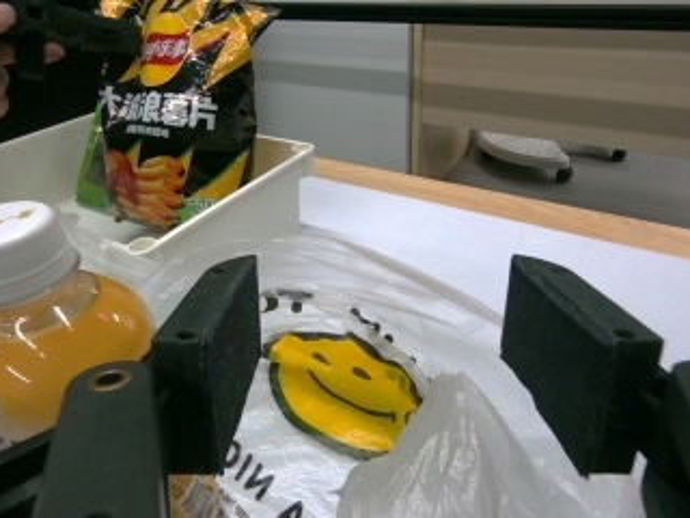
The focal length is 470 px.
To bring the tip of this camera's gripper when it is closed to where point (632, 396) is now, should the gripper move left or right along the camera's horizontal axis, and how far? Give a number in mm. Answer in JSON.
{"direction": "right", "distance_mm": 36}

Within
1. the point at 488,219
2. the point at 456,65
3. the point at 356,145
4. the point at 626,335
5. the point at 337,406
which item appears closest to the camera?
the point at 626,335

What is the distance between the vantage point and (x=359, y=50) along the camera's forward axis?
149.4 centimetres

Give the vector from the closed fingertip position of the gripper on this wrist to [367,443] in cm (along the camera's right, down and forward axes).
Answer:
(0.3, 9.2, 13.6)

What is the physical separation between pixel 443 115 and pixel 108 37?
4.272 feet

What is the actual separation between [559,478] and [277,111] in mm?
1724

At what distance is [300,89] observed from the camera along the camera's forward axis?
5.500 feet

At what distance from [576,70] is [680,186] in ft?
2.714

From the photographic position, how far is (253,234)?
367 mm

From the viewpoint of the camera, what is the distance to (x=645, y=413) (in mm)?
70

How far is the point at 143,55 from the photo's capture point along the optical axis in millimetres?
378

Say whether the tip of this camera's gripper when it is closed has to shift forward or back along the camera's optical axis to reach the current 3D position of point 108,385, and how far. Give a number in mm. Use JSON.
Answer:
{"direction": "back", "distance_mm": 46}

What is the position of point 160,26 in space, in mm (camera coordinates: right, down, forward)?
(-147, -185, 371)

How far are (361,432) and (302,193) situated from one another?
306mm

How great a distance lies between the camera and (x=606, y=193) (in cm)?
172.8

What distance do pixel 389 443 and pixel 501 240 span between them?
0.231 metres

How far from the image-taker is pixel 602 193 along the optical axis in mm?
1730

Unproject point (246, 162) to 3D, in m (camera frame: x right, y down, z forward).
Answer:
(-0.081, -0.079, 0.388)

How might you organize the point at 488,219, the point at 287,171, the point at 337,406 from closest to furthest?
1. the point at 337,406
2. the point at 287,171
3. the point at 488,219

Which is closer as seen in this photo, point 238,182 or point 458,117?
point 238,182

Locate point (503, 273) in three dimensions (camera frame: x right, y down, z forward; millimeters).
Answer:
(126, 11, 372)

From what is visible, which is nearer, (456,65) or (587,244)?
(587,244)

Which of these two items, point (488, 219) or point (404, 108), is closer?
point (488, 219)

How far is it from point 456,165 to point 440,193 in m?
1.563

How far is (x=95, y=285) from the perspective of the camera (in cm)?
14.8

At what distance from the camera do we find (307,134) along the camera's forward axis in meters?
1.776

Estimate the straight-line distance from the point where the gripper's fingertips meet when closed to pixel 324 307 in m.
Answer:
0.144
